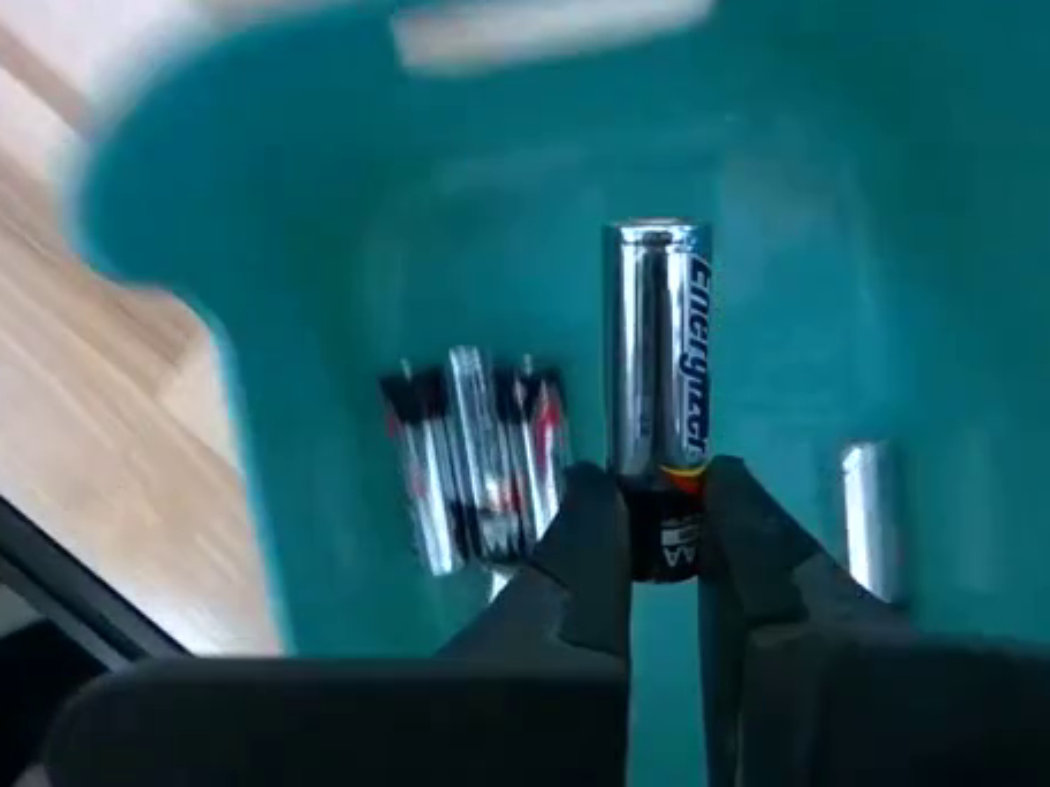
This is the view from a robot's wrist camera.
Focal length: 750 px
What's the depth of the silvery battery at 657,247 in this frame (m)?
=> 0.089 meters
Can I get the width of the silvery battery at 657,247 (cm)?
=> 1.2 centimeters
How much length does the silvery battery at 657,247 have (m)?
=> 0.042 meters
